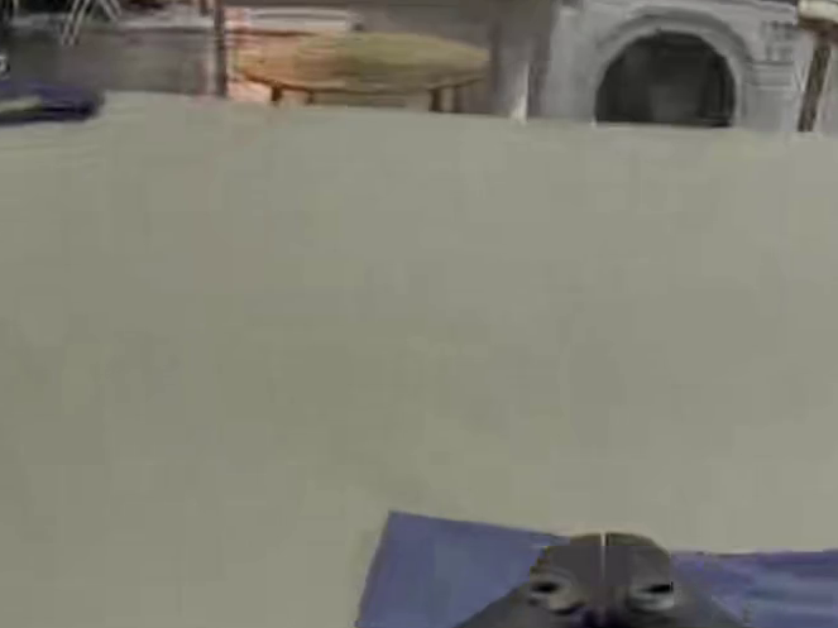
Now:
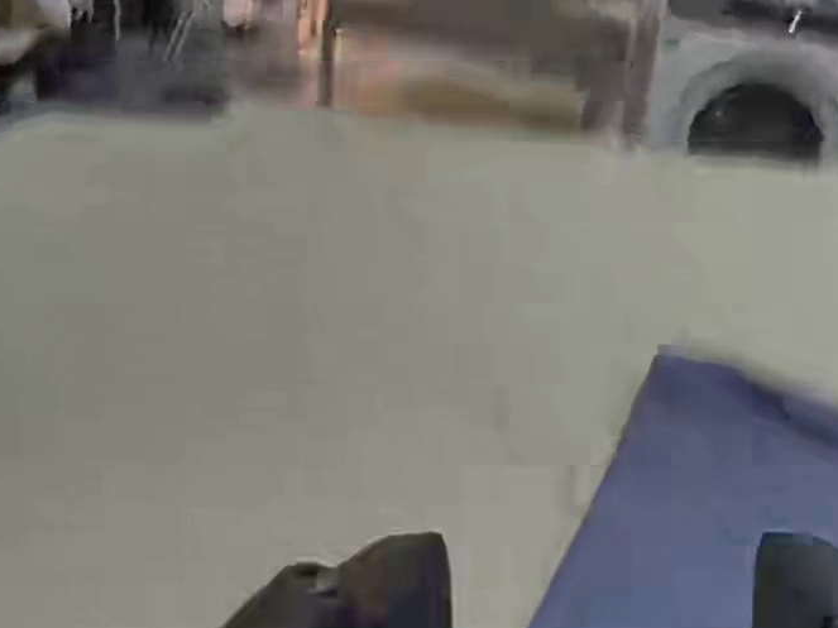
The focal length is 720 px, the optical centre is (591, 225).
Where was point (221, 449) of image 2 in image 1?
[96, 543]
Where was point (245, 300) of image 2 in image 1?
[116, 354]
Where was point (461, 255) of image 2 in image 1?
[346, 276]
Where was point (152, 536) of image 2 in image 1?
out of view
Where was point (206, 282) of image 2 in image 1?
[76, 335]
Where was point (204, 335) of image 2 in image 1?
[74, 402]
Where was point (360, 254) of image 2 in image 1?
[238, 284]
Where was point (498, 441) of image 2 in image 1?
[385, 509]
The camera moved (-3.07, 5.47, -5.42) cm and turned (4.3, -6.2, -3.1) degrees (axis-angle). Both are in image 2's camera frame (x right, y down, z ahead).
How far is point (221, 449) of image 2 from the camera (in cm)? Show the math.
Match in image 1: (96, 543)
Lens distortion: too large to triangulate
Estimated depth ≈ 39.4 cm
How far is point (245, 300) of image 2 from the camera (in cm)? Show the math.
Match in image 1: (116, 354)
Lens distortion: too large to triangulate
Estimated depth ≈ 55.6 cm
